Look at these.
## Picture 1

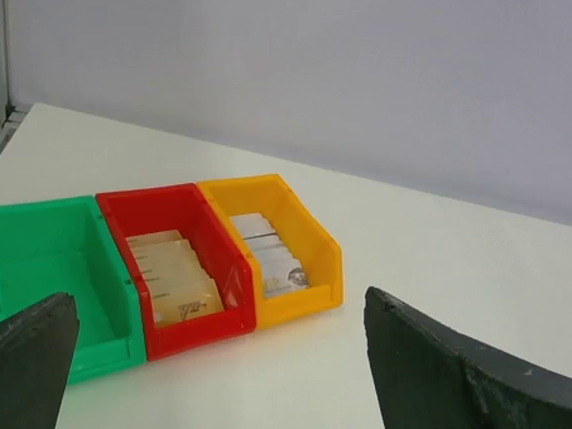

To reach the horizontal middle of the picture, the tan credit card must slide right.
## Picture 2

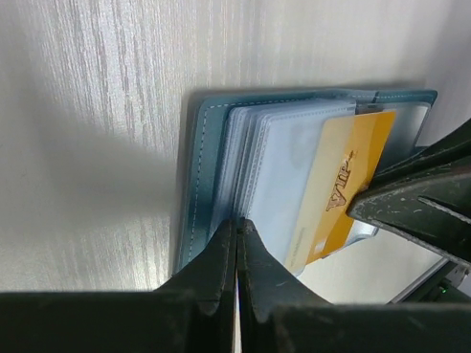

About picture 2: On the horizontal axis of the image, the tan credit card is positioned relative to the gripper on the right.
